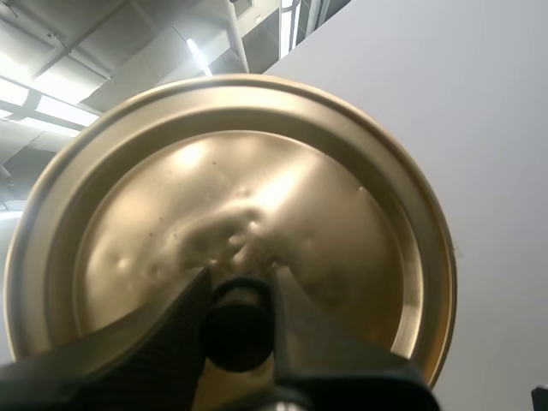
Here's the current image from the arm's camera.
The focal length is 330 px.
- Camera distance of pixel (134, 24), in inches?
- ~80.9 in
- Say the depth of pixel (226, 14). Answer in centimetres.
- ~248.9 cm
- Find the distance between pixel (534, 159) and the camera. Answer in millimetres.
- ~426 mm
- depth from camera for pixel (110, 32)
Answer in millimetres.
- ~2007 mm
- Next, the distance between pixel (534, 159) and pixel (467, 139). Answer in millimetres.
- ~90 mm
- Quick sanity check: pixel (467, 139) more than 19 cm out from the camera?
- yes
